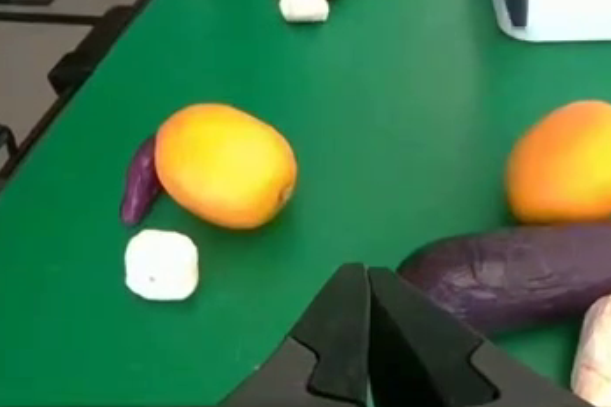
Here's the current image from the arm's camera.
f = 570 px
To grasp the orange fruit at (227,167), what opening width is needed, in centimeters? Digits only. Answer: 7.3
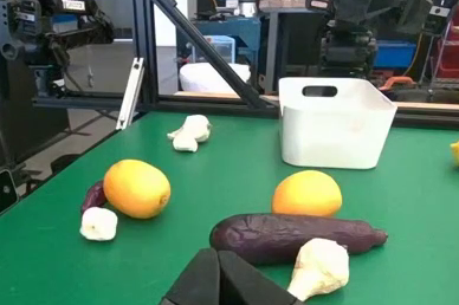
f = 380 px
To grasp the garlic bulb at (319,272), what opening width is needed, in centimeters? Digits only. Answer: 3.9
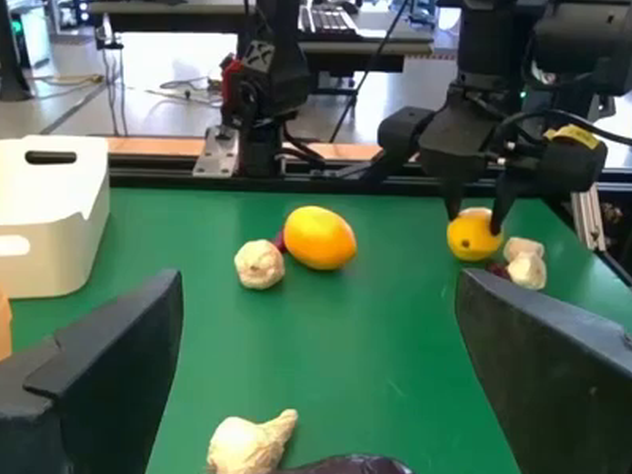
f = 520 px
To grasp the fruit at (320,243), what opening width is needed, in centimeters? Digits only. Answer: 6.7
